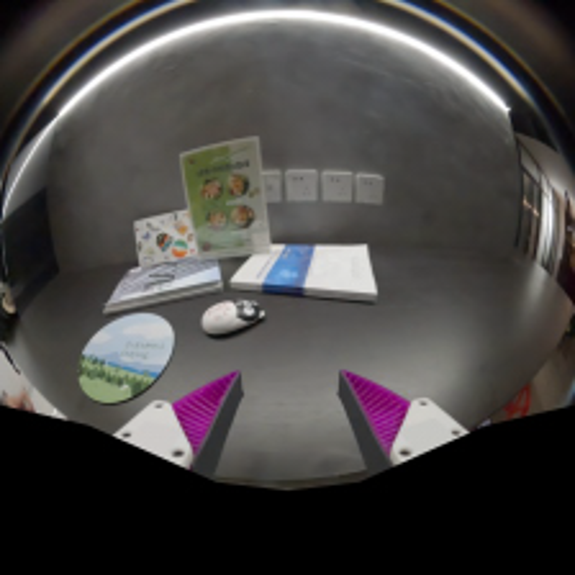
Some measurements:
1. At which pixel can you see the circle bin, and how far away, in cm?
not in view
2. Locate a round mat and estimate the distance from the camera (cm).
(127, 358), 28.1 cm
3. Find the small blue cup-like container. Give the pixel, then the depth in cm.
no small blue cup-like container in this image
